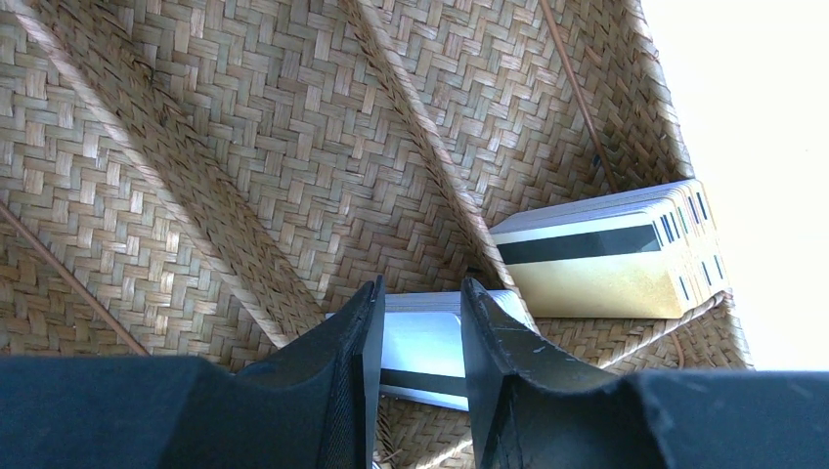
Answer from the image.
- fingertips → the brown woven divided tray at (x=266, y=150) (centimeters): 10
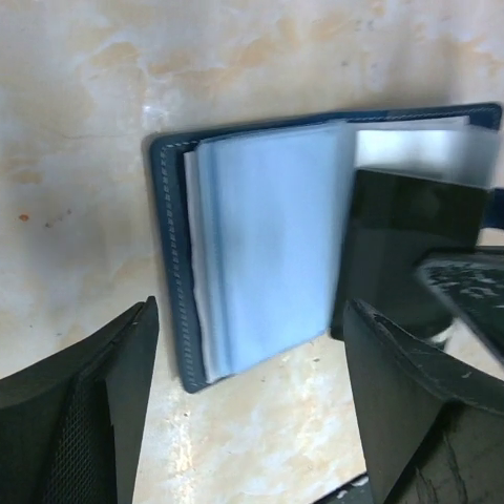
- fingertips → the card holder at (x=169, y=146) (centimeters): 6
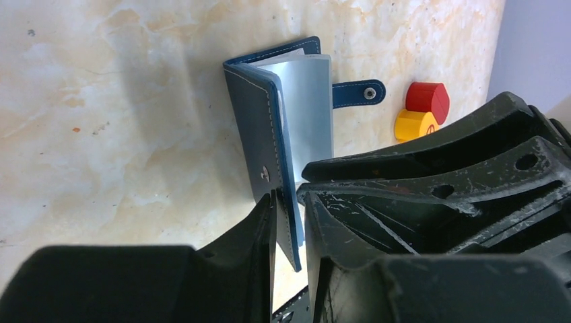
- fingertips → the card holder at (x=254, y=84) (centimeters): 6
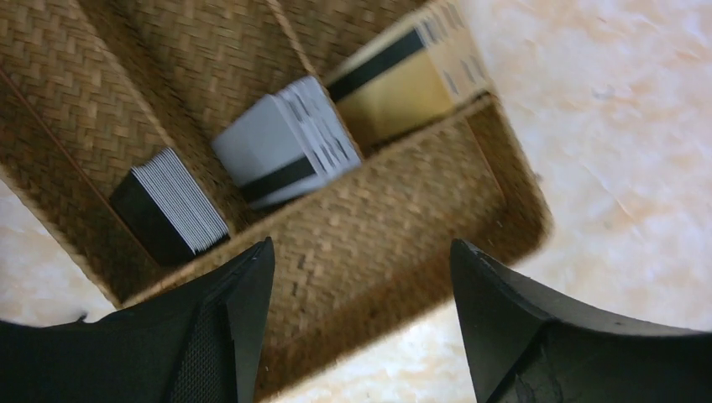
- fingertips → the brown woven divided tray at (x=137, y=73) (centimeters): 17
